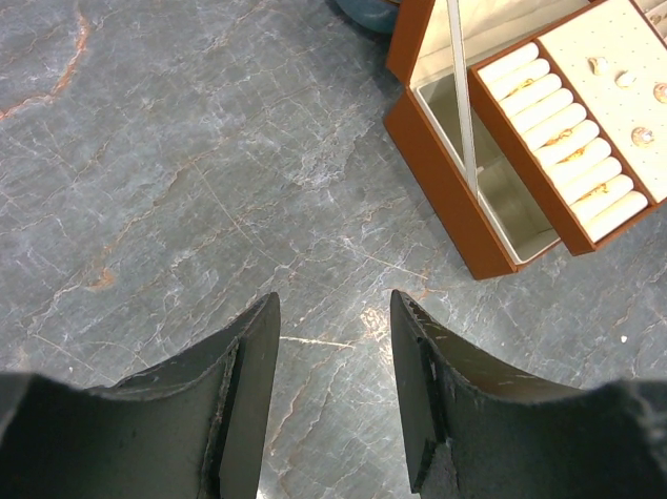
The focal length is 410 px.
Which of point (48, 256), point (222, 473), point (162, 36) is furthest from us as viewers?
point (162, 36)

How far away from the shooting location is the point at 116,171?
0.326 meters

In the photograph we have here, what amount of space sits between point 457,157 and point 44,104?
12.82 inches

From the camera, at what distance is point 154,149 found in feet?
1.102

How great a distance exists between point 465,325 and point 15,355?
1.147 feet

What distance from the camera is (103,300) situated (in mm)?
307

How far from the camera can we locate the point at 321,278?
0.346 meters

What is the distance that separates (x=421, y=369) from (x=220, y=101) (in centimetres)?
32.7

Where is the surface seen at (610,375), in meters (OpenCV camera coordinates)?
(0.267, 0.121, 0.389)

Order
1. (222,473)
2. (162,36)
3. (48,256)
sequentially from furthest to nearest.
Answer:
(162,36), (48,256), (222,473)

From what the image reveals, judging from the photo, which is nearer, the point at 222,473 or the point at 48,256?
the point at 222,473

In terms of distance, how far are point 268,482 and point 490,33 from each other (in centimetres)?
41.2

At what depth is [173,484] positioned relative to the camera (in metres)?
0.063

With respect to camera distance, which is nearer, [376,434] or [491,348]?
[376,434]

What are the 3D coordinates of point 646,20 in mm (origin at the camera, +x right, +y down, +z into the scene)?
(240, -176, 312)

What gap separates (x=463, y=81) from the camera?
0.284 metres

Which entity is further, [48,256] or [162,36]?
[162,36]

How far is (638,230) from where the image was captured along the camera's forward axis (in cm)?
42.9

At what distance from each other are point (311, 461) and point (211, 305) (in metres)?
0.144

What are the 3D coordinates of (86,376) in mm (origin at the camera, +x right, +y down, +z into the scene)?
(-177, 91, 296)

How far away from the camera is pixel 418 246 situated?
1.215 feet

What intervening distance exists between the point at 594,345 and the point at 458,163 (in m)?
0.233

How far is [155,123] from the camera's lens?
13.38 inches
